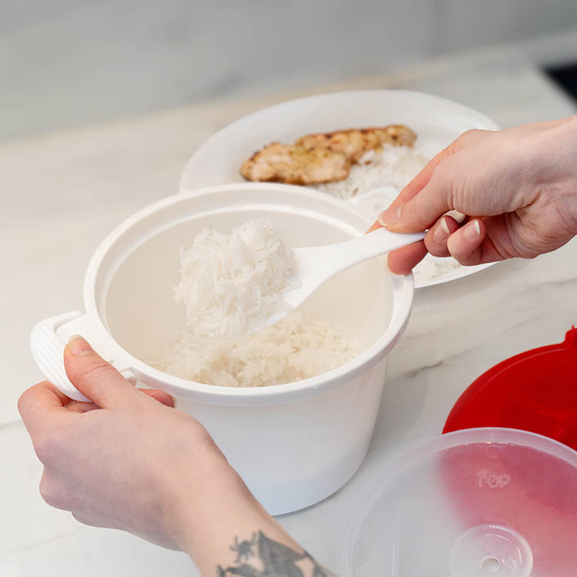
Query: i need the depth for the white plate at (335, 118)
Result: 0.936 m
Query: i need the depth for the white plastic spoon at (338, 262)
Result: 0.694 m
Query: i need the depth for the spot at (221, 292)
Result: 0.675 m
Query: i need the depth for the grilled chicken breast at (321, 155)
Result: 0.898 m
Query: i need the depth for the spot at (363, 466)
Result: 0.725 m
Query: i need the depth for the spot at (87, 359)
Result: 0.607 m
